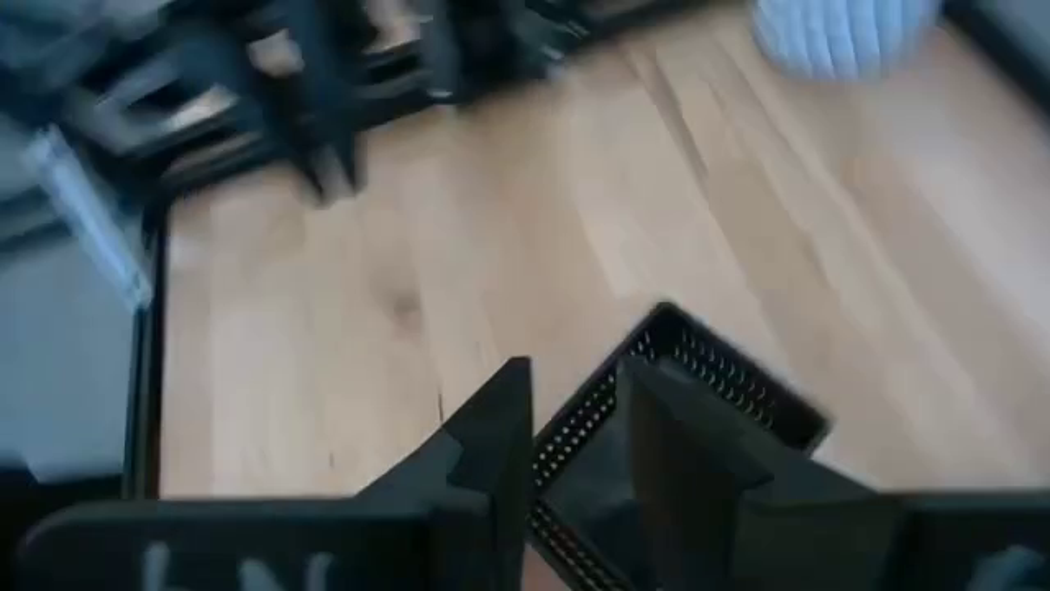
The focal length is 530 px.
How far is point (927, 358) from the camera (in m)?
0.332
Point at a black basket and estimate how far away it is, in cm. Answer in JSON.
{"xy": [611, 567], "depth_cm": 28.0}
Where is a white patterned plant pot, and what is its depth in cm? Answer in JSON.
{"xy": [840, 40], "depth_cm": 39.4}
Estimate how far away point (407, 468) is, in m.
0.062
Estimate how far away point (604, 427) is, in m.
0.351
